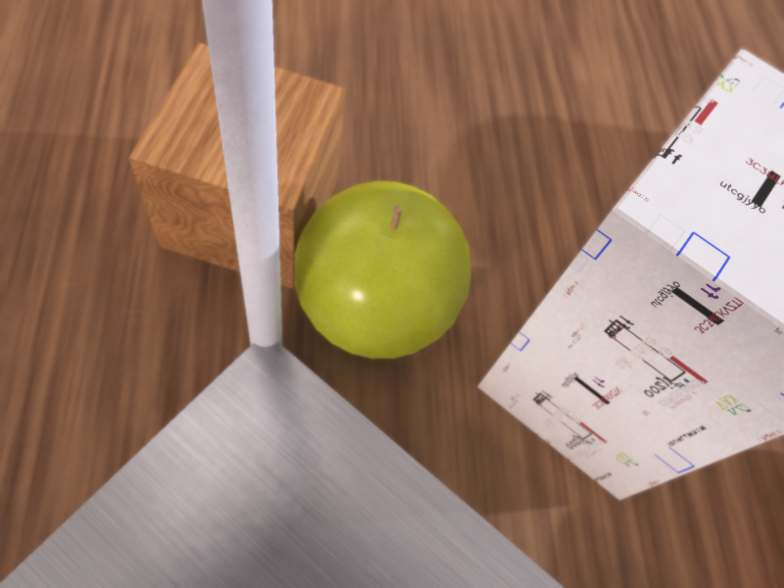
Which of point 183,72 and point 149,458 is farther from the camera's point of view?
point 183,72

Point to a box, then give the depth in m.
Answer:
(669, 305), 0.156 m

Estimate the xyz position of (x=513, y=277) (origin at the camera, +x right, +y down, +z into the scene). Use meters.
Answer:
(0.051, -0.007, 0.279)

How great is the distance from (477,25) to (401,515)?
25.2cm

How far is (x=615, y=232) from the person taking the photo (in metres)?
0.15

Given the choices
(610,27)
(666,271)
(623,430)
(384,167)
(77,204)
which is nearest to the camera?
(666,271)

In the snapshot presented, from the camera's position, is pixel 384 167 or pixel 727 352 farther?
pixel 384 167

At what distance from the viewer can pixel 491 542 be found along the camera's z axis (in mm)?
215

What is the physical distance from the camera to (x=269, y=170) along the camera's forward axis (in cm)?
14.8

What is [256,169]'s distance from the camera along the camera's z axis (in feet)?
0.47

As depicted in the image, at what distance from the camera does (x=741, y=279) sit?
0.468ft

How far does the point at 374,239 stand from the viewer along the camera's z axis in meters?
0.21

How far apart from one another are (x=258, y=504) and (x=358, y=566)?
0.04 metres

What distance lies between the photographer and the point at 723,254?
0.476 feet

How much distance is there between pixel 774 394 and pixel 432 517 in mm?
109

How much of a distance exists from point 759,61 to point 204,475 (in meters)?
0.20

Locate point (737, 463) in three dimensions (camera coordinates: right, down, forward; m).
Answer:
(0.133, 0.065, 0.255)

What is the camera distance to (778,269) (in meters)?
0.14
